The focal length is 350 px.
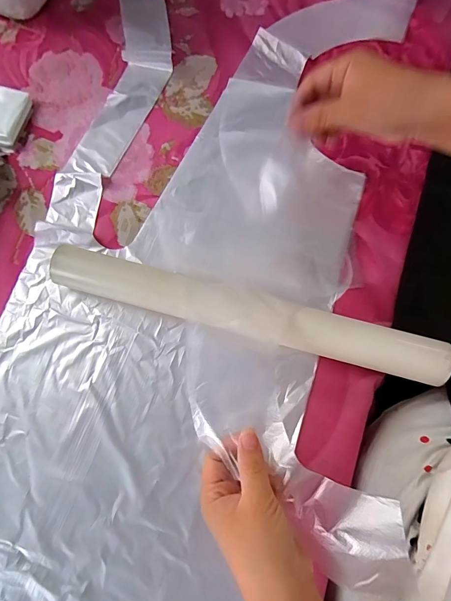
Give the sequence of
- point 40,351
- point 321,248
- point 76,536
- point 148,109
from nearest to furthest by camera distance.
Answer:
point 76,536
point 40,351
point 321,248
point 148,109

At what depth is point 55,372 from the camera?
32.1cm

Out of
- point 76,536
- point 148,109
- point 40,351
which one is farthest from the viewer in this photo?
point 148,109

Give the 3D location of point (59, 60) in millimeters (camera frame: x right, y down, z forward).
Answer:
(-194, -276, 412)

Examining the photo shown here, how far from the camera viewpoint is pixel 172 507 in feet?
0.965

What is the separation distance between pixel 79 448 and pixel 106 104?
367 millimetres

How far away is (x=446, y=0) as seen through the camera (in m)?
0.458

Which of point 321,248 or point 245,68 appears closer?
point 321,248

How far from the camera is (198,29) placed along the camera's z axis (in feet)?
1.420

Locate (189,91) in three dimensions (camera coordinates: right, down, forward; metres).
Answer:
(-0.043, -0.235, 0.411)

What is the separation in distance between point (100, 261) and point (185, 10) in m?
0.339

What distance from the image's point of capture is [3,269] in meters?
0.345

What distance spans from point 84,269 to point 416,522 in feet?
1.141

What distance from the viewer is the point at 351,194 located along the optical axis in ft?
1.258

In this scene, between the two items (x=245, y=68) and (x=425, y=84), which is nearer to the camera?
(x=425, y=84)

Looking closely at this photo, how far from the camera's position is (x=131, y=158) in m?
0.387

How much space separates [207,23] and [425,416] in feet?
1.614

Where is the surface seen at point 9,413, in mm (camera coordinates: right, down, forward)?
(-199, 104, 305)

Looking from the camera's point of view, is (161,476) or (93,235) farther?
(93,235)

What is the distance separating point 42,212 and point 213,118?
8.23 inches

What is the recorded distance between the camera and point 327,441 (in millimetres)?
314

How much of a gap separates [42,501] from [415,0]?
0.665m

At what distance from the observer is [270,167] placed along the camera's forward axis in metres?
0.312
